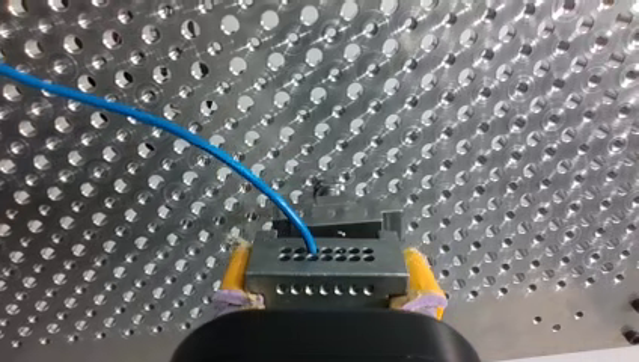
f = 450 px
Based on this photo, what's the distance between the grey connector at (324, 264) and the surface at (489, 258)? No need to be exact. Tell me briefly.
Just about 21 centimetres.
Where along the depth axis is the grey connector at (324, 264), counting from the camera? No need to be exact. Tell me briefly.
About 13 centimetres from the camera.
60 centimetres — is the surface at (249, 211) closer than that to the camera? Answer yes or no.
yes
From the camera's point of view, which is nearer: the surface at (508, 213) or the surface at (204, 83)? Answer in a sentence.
That's the surface at (204, 83).
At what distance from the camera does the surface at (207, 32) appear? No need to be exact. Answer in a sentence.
It's roughly 23 centimetres from the lens.
